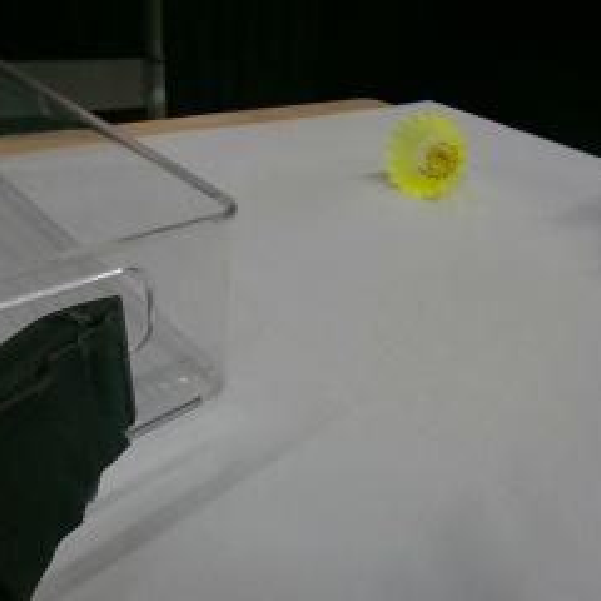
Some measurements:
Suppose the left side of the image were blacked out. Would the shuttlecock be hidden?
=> No.
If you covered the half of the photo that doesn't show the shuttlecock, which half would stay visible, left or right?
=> Right.
